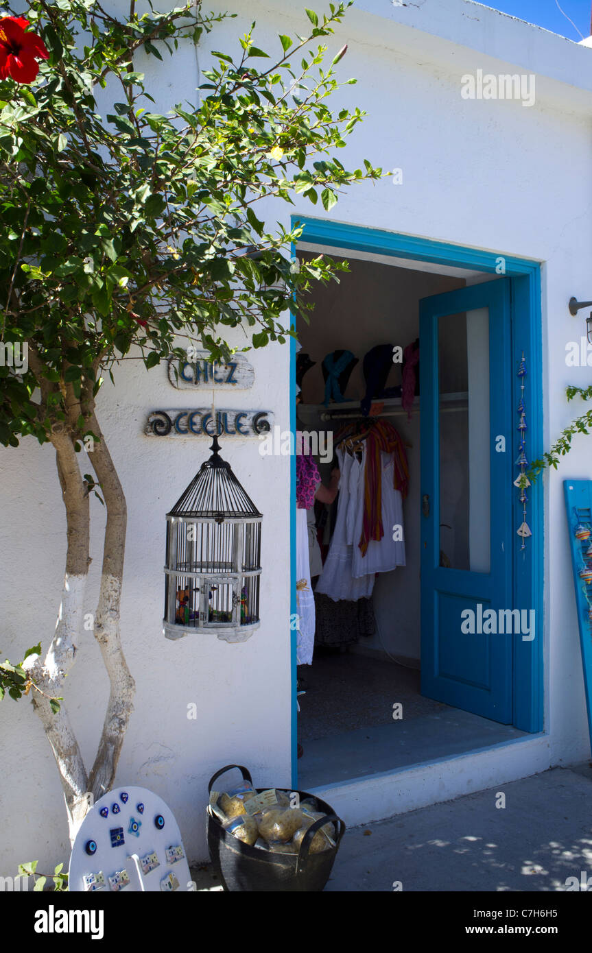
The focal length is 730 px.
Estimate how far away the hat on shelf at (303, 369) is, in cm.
599.6
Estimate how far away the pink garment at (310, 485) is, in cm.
385.4
